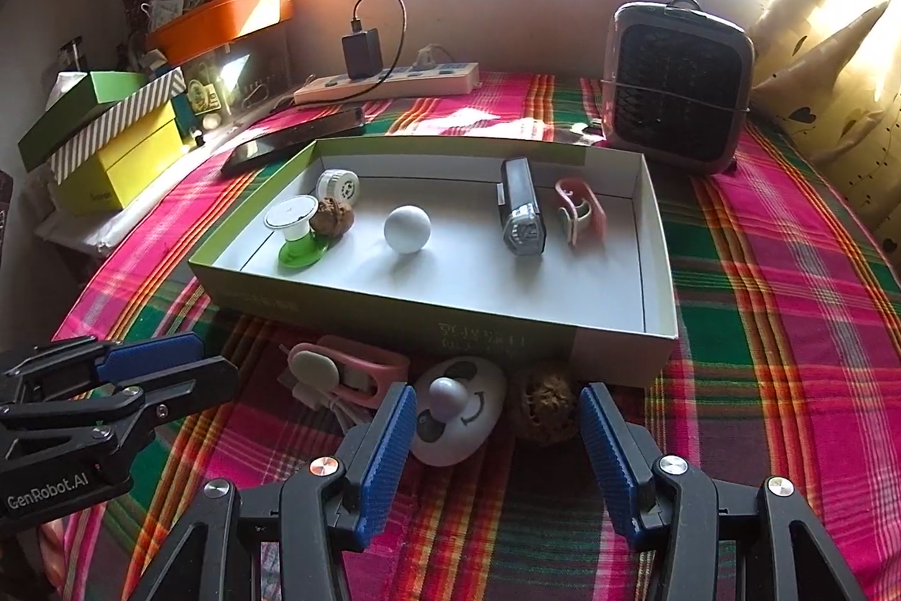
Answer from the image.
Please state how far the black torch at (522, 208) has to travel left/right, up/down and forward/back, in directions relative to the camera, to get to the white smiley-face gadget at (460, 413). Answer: 26 millimetres to the left, then 84 millimetres down, then 69 millimetres back
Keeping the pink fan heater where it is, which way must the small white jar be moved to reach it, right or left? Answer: right
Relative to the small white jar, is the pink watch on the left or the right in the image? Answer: right
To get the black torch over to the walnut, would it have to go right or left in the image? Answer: left
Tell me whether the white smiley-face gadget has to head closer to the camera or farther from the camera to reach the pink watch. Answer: farther
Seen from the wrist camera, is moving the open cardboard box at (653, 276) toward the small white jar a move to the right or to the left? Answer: left
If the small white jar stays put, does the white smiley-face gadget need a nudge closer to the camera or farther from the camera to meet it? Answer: farther
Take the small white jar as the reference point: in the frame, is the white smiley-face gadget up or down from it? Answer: down
